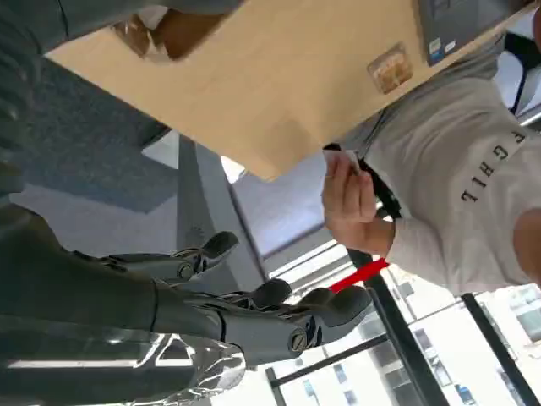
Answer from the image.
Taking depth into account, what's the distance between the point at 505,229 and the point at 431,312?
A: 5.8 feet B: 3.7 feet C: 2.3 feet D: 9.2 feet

D

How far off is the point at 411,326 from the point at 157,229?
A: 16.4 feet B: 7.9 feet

B

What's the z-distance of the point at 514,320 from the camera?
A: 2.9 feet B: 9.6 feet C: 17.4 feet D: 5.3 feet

B

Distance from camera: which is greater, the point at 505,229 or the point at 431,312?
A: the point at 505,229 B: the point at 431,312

B

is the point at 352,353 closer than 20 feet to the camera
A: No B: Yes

B

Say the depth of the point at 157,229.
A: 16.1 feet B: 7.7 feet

B

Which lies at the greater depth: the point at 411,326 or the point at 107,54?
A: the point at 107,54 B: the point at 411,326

B

